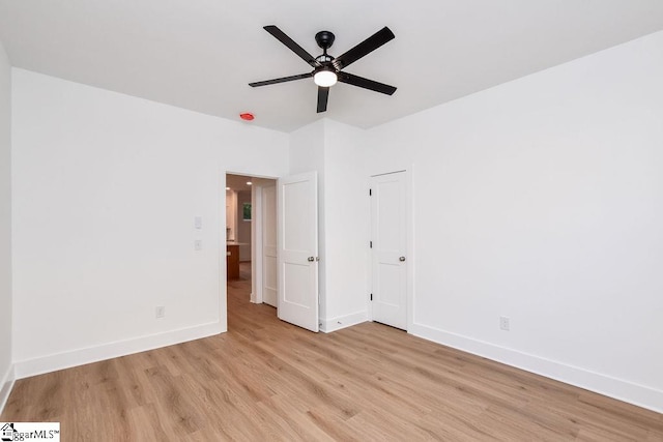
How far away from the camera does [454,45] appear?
2.36 meters

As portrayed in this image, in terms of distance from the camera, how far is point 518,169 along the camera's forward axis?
291 cm

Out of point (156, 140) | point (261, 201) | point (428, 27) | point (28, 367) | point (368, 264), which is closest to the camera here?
point (428, 27)

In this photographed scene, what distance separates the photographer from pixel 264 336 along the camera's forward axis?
3.69 metres

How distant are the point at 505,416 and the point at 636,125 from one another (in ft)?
7.74

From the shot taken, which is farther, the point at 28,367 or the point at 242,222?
the point at 242,222

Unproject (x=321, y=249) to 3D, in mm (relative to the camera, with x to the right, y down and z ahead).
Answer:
(-127, 376, 3977)

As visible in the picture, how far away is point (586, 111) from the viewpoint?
8.31 feet

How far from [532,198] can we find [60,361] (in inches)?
182

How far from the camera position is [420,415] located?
215cm

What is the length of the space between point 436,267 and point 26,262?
4.01 meters

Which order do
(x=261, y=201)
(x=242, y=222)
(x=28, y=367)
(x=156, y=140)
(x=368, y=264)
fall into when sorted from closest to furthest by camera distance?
1. (x=28, y=367)
2. (x=156, y=140)
3. (x=368, y=264)
4. (x=261, y=201)
5. (x=242, y=222)

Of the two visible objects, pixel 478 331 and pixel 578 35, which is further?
pixel 478 331

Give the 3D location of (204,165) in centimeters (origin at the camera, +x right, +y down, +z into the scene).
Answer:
(-155, -68, 374)

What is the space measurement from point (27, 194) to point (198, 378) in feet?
7.36

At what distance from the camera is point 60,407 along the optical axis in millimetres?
2242

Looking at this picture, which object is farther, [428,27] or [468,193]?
[468,193]

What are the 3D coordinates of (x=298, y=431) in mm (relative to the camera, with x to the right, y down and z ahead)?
(-211, 1358, 1982)

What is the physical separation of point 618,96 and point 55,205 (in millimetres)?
4899

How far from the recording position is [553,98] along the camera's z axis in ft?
8.83

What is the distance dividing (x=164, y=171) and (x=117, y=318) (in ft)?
5.31

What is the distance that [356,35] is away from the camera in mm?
2211

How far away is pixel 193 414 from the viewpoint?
2.17 metres
